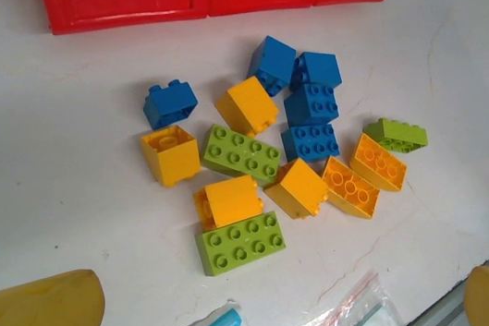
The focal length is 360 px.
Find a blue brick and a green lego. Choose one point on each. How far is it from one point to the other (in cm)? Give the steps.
Blue brick: at (170, 104), depth ≈ 26.6 cm
Green lego: at (227, 247), depth ≈ 26.7 cm
Offset in the image plane ≈ 11.3 cm
Depth offset = 26.7 − 26.6 = 0.1 cm
Total distance = √(offset in the image plane² + depth offset²) = √(11.3² + 0.1²) = 11.3 cm
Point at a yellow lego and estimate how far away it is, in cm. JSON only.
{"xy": [170, 149], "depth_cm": 25.7}
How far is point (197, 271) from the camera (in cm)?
27.1
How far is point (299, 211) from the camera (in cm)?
30.6
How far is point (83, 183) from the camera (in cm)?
25.2
